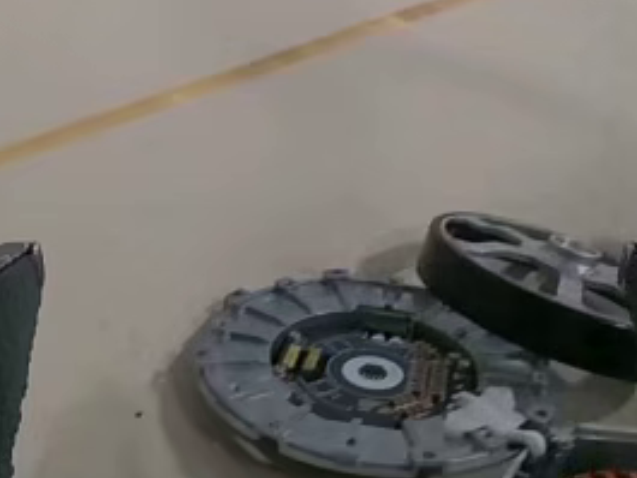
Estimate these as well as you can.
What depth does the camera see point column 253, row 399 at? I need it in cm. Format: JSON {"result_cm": 21.8}
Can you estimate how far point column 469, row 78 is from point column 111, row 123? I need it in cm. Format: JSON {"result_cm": 17.9}
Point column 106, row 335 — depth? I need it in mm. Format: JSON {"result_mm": 237}
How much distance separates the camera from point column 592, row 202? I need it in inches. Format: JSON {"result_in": 14.2}
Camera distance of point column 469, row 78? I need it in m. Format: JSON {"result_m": 0.427}
